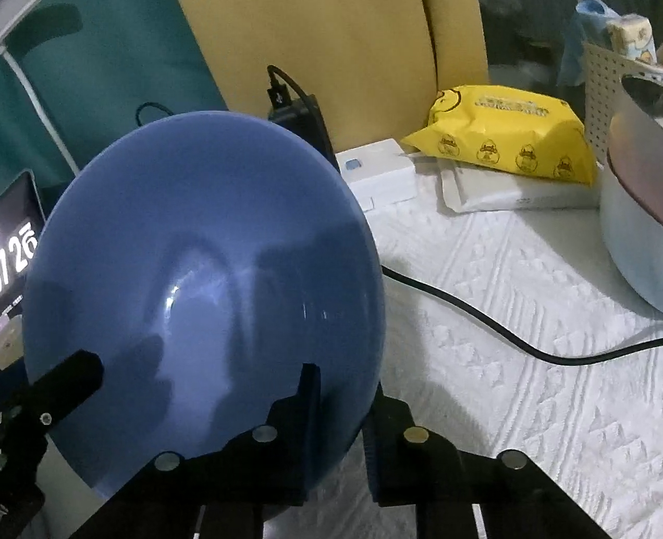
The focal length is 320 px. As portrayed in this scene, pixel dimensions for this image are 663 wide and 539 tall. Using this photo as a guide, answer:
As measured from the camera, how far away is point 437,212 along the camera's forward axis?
8.80 inches

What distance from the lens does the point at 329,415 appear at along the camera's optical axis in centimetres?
10.1

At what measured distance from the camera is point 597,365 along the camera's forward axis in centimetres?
11.3

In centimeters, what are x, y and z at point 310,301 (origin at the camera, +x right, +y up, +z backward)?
(-1.0, -1.5, -14.9)

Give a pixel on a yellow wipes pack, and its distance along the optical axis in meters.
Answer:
(502, 135), 0.184 meters

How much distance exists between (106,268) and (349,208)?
137 mm

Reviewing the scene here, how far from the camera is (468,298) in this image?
16.7 centimetres

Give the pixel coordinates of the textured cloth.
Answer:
(577, 443)

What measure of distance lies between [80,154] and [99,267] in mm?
214

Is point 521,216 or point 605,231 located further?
point 521,216

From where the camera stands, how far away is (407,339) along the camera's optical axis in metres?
0.162

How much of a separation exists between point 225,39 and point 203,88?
0.078 m

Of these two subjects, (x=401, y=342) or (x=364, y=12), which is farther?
(x=364, y=12)

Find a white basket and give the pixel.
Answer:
(614,88)

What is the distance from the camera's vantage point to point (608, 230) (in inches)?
4.92

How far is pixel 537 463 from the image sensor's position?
96mm

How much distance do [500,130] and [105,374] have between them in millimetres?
288

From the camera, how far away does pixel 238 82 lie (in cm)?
23.0

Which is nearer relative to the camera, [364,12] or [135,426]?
[135,426]

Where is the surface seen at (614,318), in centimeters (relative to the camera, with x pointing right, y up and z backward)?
(15.4, -2.4, -12.3)
